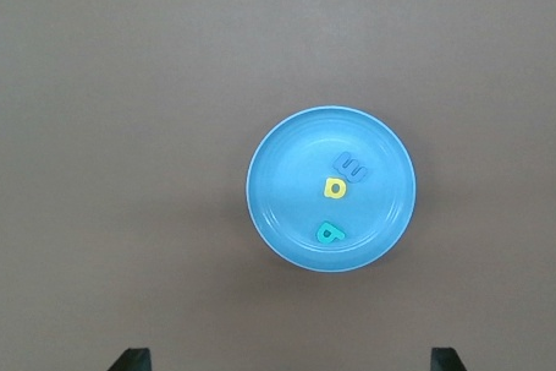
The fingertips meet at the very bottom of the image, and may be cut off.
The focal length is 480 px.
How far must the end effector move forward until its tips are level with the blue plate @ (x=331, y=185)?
41.0 cm
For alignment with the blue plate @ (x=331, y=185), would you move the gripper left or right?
Right
